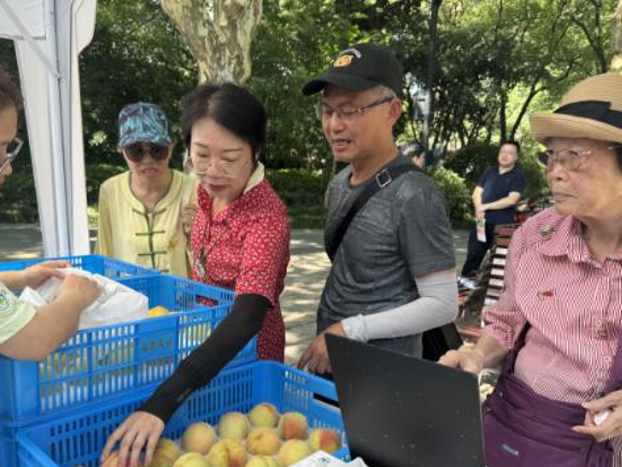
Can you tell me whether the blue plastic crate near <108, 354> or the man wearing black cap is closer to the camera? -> The blue plastic crate
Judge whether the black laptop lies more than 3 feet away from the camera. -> Yes
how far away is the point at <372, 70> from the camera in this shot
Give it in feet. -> 6.0 feet
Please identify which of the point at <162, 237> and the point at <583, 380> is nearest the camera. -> The point at <583, 380>
